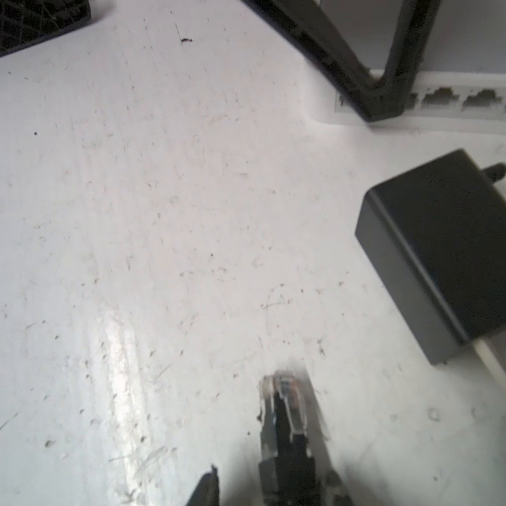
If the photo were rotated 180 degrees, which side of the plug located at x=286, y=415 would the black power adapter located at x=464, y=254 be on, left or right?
left
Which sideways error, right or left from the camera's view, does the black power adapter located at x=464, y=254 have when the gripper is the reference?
right
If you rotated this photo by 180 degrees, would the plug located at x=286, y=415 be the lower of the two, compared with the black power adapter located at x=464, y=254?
no
